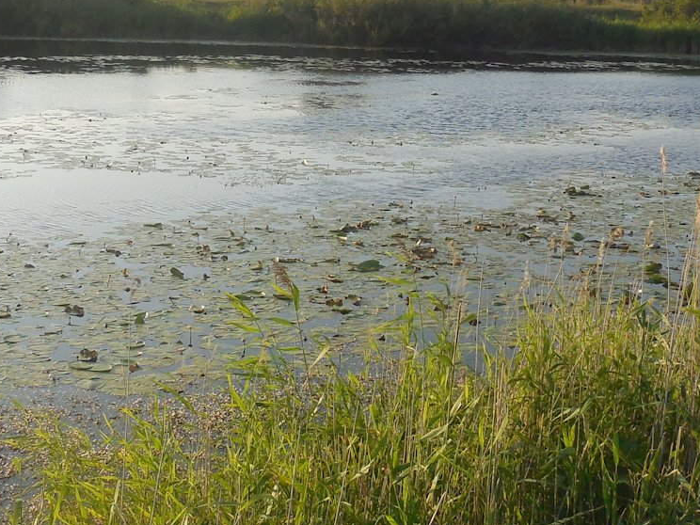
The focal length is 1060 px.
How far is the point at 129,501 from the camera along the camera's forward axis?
157 inches

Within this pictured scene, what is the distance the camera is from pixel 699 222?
4.51 meters

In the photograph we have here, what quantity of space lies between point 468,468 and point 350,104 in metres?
19.3

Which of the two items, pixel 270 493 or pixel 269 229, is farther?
pixel 269 229

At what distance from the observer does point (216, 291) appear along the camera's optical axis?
313 inches

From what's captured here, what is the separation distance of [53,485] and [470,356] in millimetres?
3046

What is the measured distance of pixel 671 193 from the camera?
42.5 feet

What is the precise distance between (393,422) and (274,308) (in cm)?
352

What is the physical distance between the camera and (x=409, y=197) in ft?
40.1

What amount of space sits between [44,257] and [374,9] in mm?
38721

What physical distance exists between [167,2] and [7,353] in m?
44.7

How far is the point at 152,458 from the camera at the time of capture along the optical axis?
4126mm

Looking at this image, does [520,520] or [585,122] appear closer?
[520,520]

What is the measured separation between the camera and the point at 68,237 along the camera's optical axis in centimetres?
972

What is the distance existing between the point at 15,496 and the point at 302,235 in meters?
5.40

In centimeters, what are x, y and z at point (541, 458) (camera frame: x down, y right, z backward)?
(74, 72, -407)

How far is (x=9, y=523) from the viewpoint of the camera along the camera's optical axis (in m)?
4.07

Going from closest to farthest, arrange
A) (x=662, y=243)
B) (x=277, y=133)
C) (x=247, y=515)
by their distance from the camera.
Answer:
(x=247, y=515), (x=662, y=243), (x=277, y=133)

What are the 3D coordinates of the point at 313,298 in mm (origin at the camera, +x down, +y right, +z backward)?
(254, -261, -7632)

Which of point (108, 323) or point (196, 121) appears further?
point (196, 121)

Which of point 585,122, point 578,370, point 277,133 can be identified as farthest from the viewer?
point 585,122

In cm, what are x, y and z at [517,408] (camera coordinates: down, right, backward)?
(58, 66, -426)

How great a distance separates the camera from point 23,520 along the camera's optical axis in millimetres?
4380
